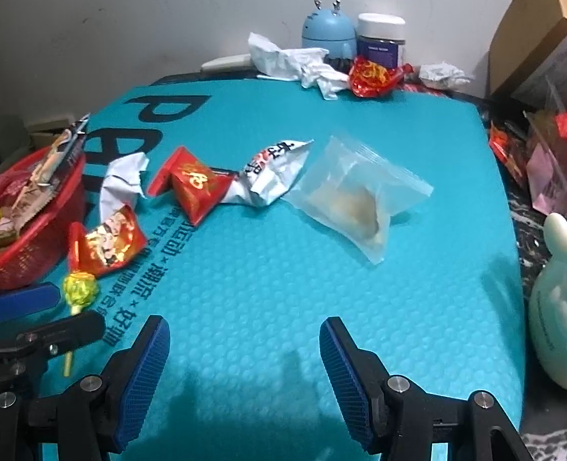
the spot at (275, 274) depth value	19.7 centimetres
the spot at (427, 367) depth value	14.1 centimetres
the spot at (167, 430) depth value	13.1 centimetres
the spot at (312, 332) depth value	16.7 centimetres
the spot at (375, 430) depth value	6.4 centimetres
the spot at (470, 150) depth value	26.4 centimetres
